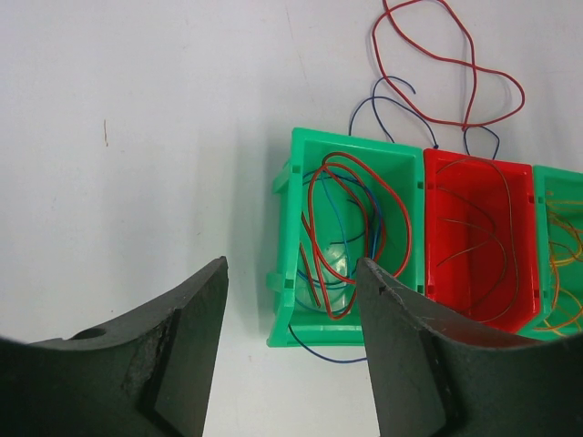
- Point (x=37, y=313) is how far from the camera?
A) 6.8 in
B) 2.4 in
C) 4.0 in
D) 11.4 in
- D
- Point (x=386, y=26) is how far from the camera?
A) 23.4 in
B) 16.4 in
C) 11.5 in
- B
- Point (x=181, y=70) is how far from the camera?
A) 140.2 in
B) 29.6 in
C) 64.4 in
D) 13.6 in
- D
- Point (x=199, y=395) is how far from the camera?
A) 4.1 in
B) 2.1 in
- A
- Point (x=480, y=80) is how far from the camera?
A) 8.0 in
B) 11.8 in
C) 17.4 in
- C
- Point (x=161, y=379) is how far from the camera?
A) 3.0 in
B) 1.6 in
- A
